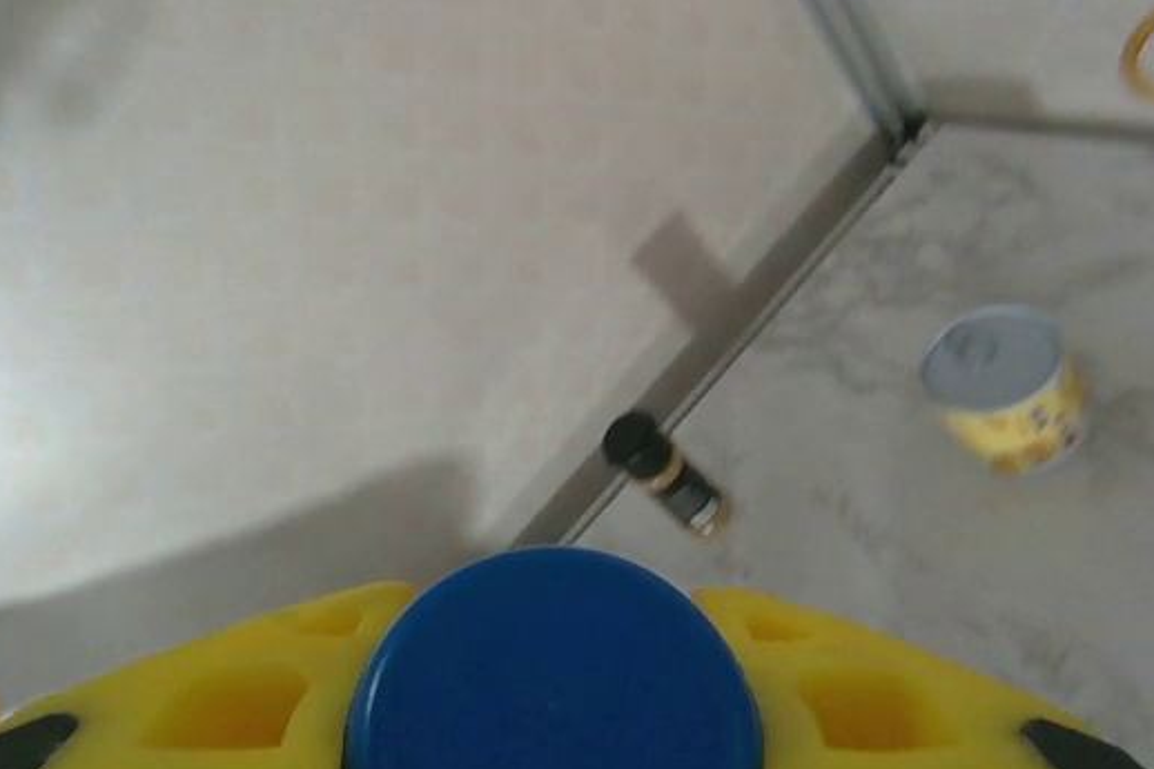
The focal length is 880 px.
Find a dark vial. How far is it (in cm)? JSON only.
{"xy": [633, 444], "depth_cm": 54.4}
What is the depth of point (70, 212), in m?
0.514
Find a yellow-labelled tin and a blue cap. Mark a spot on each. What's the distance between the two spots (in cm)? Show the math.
Yellow-labelled tin: at (1001, 373), depth ~ 47.3 cm
Blue cap: at (551, 685), depth ~ 6.3 cm
Gap in the image plane ~ 24.6 cm
Depth gap = 47.3 - 6.3 = 41.0 cm
Distance = sqrt(gap in the image plane**2 + depth gap**2) = sqrt(24.6**2 + 41.0**2) = 47.8 cm
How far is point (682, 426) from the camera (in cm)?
68.8
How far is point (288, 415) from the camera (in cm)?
61.7
